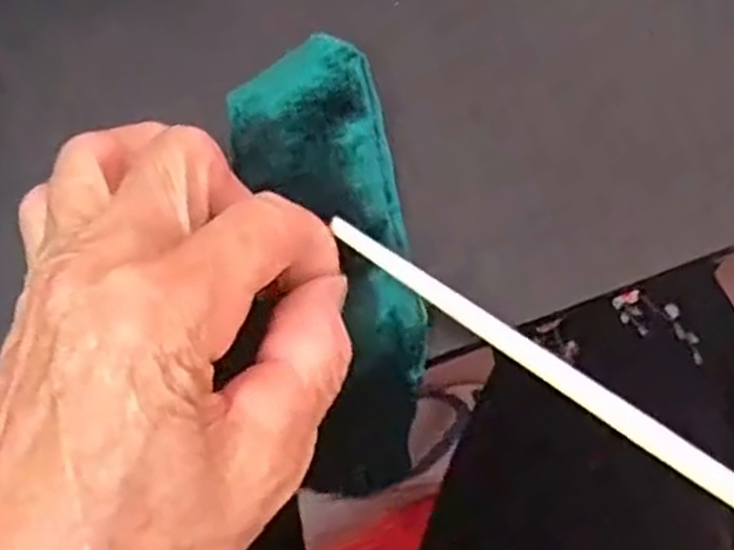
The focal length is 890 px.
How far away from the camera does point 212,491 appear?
0.575 feet

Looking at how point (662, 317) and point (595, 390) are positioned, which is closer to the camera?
point (595, 390)

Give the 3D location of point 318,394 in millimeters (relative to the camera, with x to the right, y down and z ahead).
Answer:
(-11, 27, 199)

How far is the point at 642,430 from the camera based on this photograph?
0.231m

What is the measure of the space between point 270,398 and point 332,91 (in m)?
0.092

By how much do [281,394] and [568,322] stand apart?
32.8 centimetres

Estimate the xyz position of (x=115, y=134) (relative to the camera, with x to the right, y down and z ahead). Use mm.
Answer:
(-61, -34, 215)

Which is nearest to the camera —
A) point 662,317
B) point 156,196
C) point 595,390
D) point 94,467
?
point 94,467

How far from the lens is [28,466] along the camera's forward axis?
6.56 inches

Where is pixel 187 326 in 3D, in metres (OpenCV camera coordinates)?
(-0.035, 0.010, 0.170)

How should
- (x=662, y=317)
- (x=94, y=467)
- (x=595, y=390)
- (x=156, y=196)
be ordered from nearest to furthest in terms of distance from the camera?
(x=94, y=467)
(x=156, y=196)
(x=595, y=390)
(x=662, y=317)

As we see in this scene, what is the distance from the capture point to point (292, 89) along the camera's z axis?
24.1 cm

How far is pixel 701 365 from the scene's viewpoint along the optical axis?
1.542 feet

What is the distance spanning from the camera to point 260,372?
0.194 metres

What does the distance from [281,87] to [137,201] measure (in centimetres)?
6.4

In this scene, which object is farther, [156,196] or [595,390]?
[595,390]

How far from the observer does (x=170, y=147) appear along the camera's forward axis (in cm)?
20.3

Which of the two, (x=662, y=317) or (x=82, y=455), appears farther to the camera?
(x=662, y=317)

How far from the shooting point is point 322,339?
0.666 feet

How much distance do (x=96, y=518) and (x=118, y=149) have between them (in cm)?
9.2

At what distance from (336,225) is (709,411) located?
319 mm

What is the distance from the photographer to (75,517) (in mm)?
163
